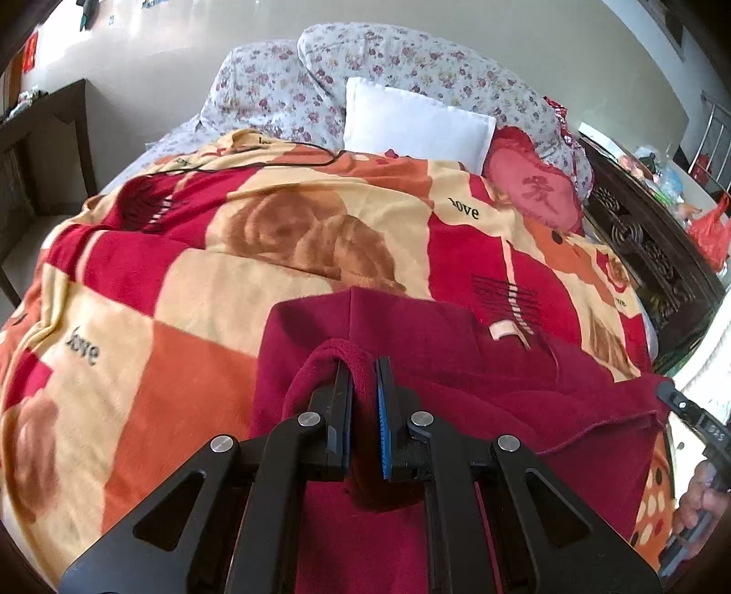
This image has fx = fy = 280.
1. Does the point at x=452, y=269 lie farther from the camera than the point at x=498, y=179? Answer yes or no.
no
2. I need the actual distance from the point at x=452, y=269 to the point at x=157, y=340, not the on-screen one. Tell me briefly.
Close to 32.8 cm.
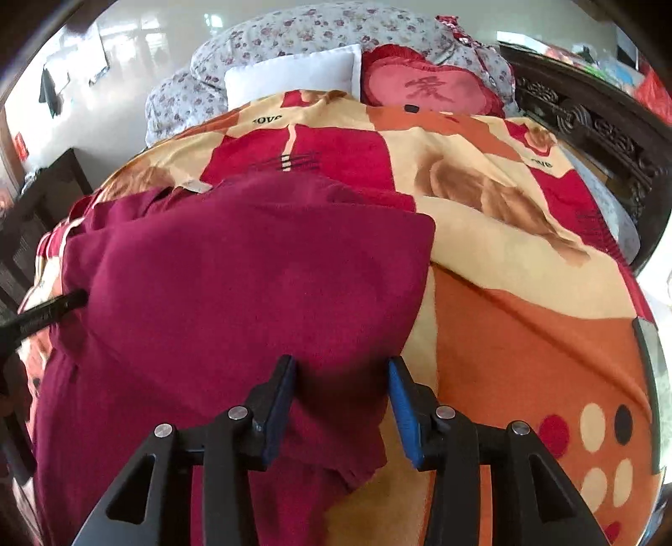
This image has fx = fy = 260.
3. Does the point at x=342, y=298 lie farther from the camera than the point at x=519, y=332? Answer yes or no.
no
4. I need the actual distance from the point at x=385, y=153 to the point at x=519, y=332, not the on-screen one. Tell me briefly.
Close to 23.9 cm.
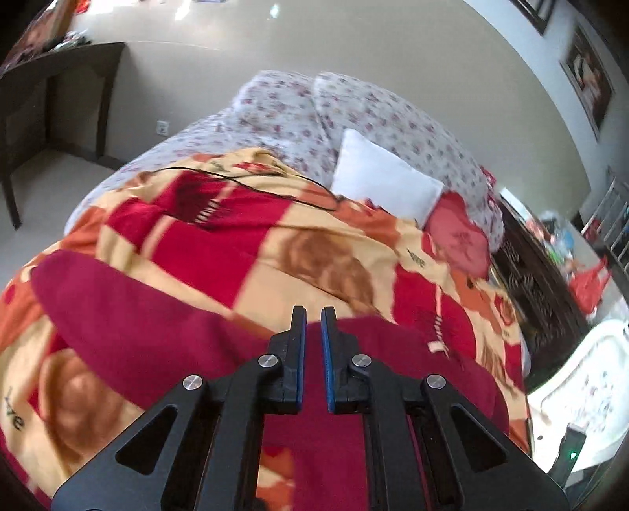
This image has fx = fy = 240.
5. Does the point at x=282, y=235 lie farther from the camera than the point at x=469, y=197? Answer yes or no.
no
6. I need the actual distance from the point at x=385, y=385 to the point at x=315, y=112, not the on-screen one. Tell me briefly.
Close to 83.7 cm.
